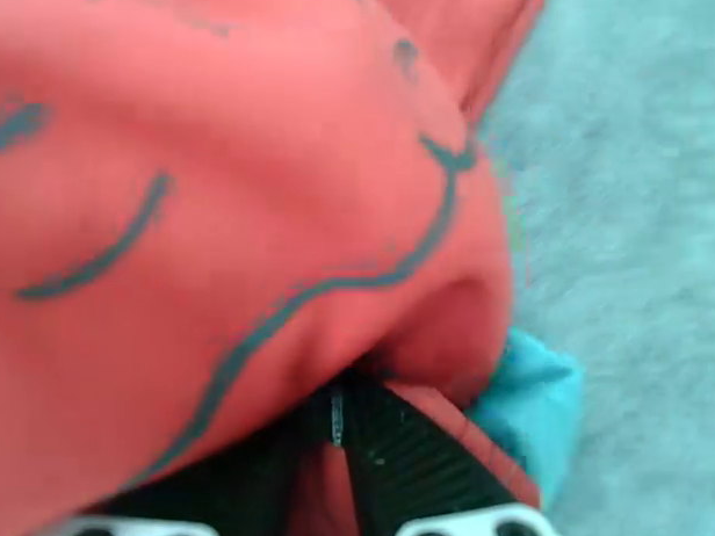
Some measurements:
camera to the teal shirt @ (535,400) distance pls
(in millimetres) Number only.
124

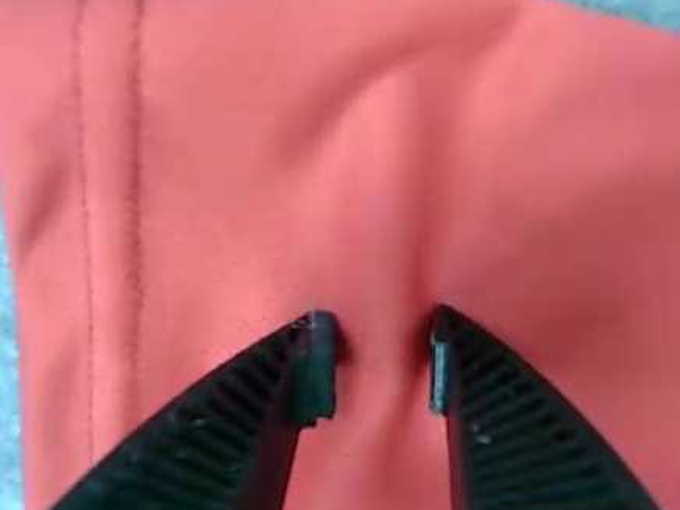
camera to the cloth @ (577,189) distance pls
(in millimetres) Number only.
112

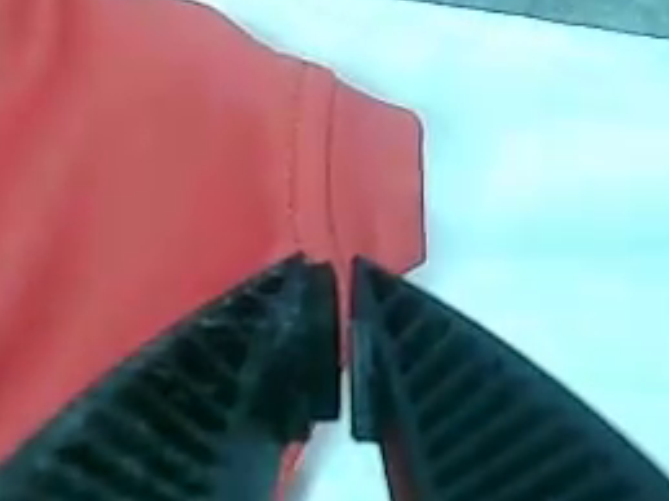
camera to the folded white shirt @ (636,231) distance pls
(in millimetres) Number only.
282

